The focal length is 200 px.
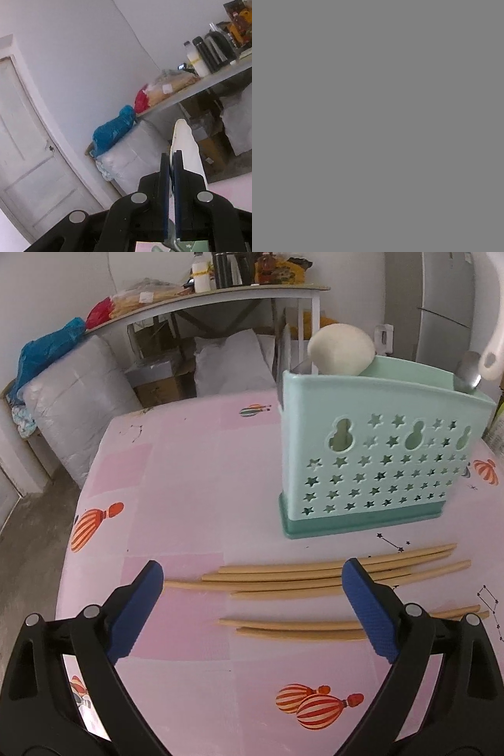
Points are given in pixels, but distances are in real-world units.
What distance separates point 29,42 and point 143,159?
159.2 cm

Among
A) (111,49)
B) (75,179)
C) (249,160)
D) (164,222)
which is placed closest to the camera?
(164,222)

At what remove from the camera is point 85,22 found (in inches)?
84.95

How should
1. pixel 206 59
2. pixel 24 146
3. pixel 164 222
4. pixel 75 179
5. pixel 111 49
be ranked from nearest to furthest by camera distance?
pixel 164 222
pixel 206 59
pixel 24 146
pixel 75 179
pixel 111 49

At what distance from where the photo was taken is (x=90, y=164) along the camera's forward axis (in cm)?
174.0

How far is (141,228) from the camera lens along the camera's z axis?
7.0cm

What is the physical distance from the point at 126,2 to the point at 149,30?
55.9 cm

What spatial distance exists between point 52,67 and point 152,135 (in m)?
1.238

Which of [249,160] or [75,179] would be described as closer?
[249,160]

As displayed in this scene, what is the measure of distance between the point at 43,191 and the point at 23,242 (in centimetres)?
54.6

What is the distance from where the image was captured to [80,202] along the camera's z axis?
1836 mm

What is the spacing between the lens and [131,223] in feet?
0.228

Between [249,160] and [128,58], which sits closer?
[249,160]

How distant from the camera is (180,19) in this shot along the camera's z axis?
6.563 feet

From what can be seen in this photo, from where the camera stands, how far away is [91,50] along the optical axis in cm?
209.9

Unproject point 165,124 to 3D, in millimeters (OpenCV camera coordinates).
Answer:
(422, -16, 2091)

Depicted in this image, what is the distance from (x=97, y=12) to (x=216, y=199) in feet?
8.921

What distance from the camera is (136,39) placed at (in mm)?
2558

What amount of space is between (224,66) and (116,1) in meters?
2.242

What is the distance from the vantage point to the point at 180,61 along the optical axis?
228.0cm

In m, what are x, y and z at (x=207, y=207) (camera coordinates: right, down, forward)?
(0.030, 0.033, 0.069)

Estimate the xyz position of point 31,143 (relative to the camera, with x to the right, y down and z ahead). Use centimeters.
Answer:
(-90.7, 17.2, 173.4)

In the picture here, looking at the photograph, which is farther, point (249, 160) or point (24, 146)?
point (24, 146)
